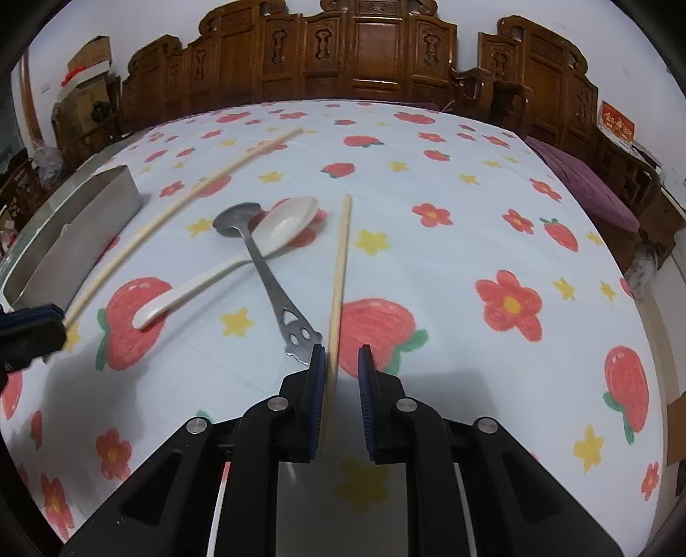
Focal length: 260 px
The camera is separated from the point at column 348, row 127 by 0.352 metres.
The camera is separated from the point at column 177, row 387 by 0.118 metres.
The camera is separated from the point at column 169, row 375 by 0.122 metres.
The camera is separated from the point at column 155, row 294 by 0.157 metres.
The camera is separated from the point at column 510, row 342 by 0.133 metres.
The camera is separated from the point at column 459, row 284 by 0.160 metres.
